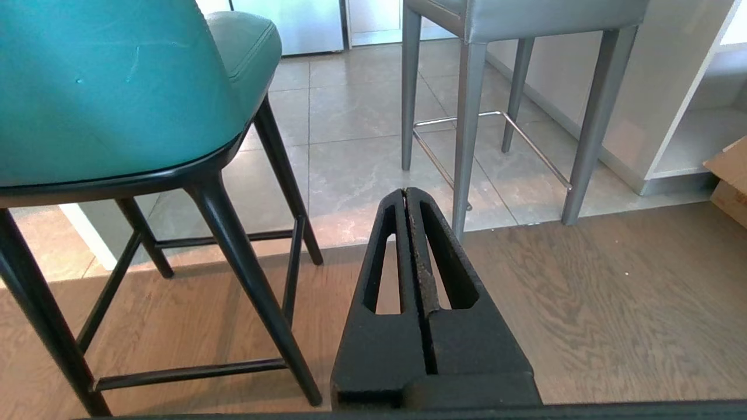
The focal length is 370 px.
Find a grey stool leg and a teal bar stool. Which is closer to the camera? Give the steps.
Grey stool leg: pixel (618, 38), depth ≈ 76.4 cm
Teal bar stool: pixel (136, 80), depth ≈ 29.9 cm
Comparison: 29.9 < 76.4
Closer to the camera: teal bar stool
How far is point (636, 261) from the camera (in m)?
0.972
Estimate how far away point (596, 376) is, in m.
0.745
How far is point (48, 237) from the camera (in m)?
1.127
